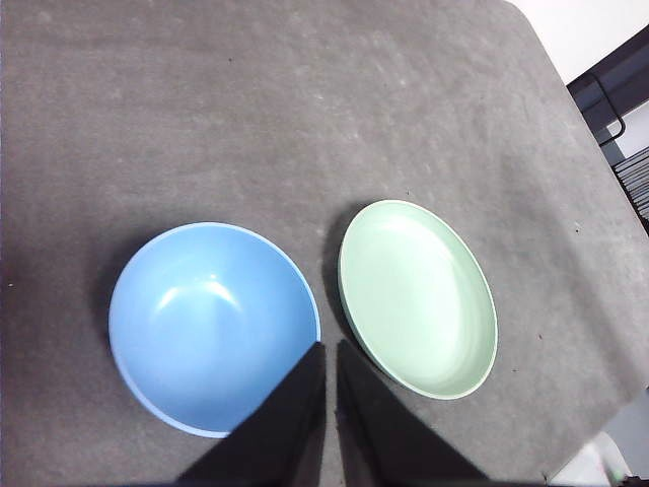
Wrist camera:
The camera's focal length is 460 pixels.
[INFO] the spot at pixel <630, 369> distance from viewpoint: 0.65 m
[INFO] distance from camera to the spot at pixel <621, 404>: 0.60 m
[INFO] estimated 3D distance, the spot at pixel <81, 328> to the spot at pixel <426, 422>: 0.29 m
[INFO] sensor-to-spot at pixel <81, 328> distance: 0.29 m
